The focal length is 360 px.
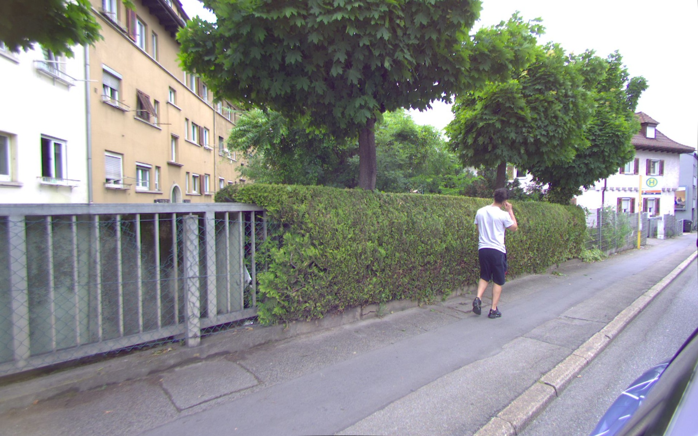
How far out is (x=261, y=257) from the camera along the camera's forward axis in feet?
11.8

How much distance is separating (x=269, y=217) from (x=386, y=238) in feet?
5.17

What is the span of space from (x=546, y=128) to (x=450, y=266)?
3.44 meters

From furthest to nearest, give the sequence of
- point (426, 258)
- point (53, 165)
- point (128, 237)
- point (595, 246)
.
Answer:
point (595, 246) > point (53, 165) > point (426, 258) > point (128, 237)

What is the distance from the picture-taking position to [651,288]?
7195mm

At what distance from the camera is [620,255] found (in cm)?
1281

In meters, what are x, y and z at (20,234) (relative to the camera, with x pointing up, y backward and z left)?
(-0.13, -2.42, 2.17)

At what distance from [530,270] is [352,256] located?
5670mm

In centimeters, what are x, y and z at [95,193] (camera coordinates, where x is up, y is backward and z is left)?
(66, -1231, 850)

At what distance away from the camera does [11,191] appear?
8.78 meters

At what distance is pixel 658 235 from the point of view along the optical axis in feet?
78.4

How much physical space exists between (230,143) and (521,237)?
969 centimetres

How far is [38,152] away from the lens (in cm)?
1156

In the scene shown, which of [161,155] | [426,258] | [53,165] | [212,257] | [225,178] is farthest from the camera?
[225,178]

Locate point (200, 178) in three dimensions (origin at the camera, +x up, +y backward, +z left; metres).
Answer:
(2.08, -22.46, 8.93)

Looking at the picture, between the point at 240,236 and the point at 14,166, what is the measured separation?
9094mm

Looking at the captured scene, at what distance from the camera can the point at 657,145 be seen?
88.7 feet

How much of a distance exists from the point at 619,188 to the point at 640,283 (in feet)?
76.6

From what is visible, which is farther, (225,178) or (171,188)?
(225,178)

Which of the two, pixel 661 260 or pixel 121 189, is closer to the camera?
pixel 661 260

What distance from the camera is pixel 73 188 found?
11180 mm

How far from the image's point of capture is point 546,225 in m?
8.13
